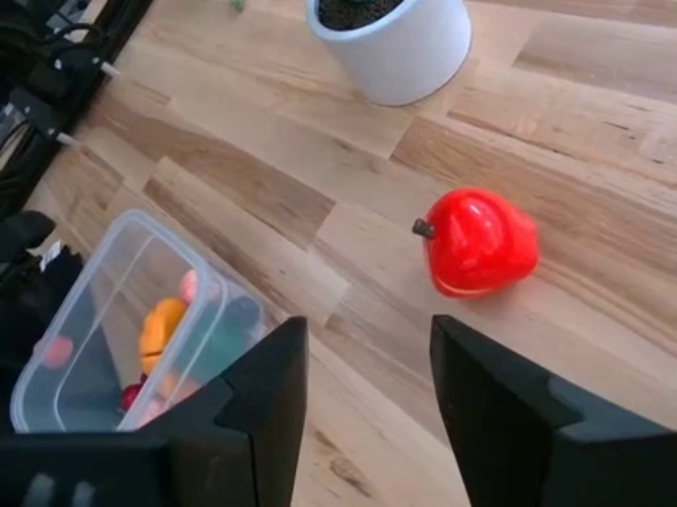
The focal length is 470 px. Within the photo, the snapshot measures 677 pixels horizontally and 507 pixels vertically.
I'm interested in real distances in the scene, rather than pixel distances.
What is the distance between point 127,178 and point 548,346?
1.478ft

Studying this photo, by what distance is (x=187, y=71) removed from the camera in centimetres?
51.7

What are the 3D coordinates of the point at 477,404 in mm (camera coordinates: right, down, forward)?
(24, 26, 79)

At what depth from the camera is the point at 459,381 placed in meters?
0.086

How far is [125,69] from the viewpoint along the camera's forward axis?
0.595m

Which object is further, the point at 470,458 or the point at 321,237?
the point at 321,237

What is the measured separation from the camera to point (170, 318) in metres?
0.336

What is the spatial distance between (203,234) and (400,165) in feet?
0.621

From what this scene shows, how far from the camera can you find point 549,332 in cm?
24.8

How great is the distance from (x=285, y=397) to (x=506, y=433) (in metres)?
0.035

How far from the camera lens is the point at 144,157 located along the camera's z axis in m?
0.505

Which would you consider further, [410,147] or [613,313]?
[410,147]

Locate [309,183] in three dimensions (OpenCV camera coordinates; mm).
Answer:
(-23, -56, 370)

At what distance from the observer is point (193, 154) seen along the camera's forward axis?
1.510 feet

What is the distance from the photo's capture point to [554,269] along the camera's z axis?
258 millimetres

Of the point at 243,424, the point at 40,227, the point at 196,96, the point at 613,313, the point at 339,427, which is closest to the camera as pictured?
the point at 243,424

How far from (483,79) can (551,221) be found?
0.380 feet

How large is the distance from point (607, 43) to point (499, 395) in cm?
29.4

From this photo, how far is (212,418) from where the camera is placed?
0.198 ft

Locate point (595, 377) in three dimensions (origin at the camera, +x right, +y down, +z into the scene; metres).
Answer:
(0.128, 0.061, 0.232)

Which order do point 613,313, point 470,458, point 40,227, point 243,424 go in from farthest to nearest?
point 40,227 > point 613,313 > point 470,458 > point 243,424

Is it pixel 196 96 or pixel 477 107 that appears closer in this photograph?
pixel 477 107

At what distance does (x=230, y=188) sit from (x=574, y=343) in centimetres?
29.7
